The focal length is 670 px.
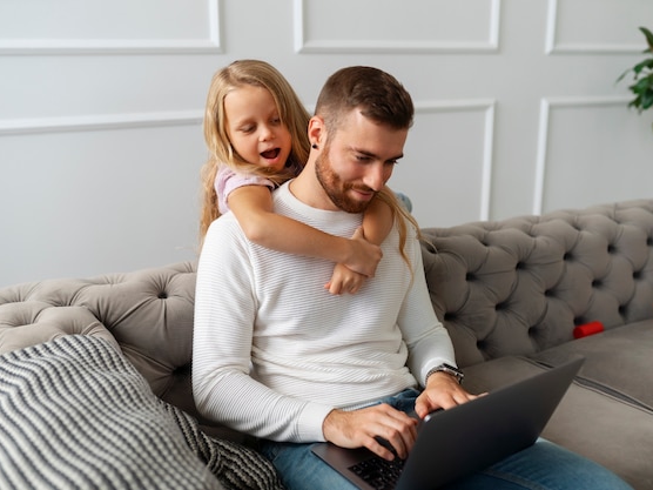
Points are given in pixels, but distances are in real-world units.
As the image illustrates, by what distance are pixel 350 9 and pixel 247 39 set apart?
1.59 feet

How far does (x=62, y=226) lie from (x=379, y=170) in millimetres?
1564

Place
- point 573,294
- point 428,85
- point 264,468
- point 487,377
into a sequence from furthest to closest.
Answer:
point 428,85 → point 573,294 → point 487,377 → point 264,468

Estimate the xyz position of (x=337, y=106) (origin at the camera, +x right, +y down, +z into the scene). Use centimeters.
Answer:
(2, -24, 118)

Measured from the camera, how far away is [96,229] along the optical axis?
2.42m

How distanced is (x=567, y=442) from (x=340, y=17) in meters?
1.93

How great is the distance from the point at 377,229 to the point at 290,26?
62.3 inches

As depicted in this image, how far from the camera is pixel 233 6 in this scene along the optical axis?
8.08ft

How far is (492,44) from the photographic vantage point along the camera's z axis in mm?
3120

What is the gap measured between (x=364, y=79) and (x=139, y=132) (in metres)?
1.44

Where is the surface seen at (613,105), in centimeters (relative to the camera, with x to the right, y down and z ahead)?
(153, -75, 359)

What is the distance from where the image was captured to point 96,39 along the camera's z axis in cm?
226

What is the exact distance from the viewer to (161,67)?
2.39m

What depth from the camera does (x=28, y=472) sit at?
0.76 metres

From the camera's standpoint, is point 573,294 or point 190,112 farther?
point 190,112

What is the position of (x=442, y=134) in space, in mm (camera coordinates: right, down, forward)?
(533, -509, 3087)

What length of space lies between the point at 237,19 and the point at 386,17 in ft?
2.26

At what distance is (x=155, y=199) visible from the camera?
2.49 meters

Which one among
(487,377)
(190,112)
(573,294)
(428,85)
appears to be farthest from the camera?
(428,85)

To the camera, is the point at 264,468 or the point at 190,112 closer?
the point at 264,468

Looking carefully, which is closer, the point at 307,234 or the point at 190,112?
the point at 307,234

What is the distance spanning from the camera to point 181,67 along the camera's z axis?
2424 mm

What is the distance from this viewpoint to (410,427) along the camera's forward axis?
1046 mm
